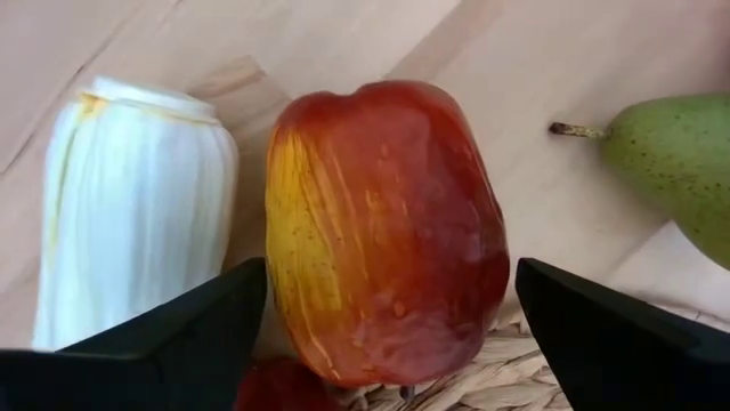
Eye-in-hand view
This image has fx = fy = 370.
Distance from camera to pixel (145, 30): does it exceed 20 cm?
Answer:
no
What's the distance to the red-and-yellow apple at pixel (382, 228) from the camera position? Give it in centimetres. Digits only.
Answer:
8
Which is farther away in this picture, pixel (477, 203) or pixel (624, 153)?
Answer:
pixel (624, 153)
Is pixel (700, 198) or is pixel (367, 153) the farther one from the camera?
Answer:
pixel (700, 198)
